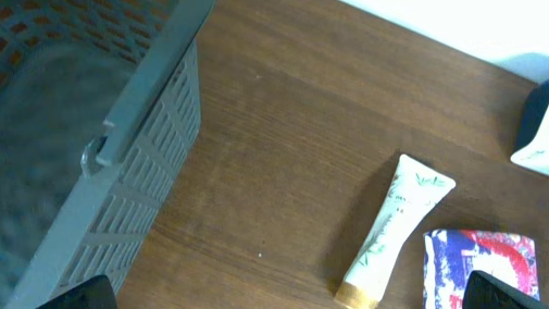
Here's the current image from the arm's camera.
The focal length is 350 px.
Tell me how far into the scene point <401, 81> sits, measured from the camera. Reply in plain English.
Close to 0.515 meters.
Distance of point <528, 134> from the lens? Reply in plain English.
Roughly 0.458 meters.
Does point <511, 173> fall at a range of less than 0.4 meters from the camera? Return a boolean.
false
Report the depth value at point <83, 8>. Reply in plain English.
Roughly 0.414 meters from the viewpoint.
How far away from the viewer does point <411, 249> sit? Reply in plain English.
0.451 meters.
Find out if point <306, 145> is farther than 0.3 meters from the camera
Return a boolean.
true
Range to point <235, 115>? Reply in plain English.
Its depth is about 0.490 meters.
